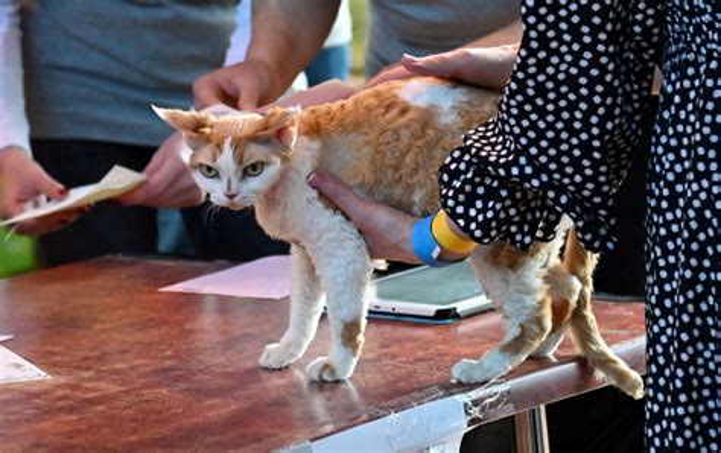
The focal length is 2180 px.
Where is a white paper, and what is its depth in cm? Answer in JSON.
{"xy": [244, 280], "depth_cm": 275.6}
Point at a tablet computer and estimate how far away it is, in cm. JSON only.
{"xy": [429, 294], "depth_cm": 256.9}
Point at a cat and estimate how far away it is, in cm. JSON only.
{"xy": [397, 178], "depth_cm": 218.4}
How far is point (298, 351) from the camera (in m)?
2.289
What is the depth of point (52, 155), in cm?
317.1
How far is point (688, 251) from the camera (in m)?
1.819
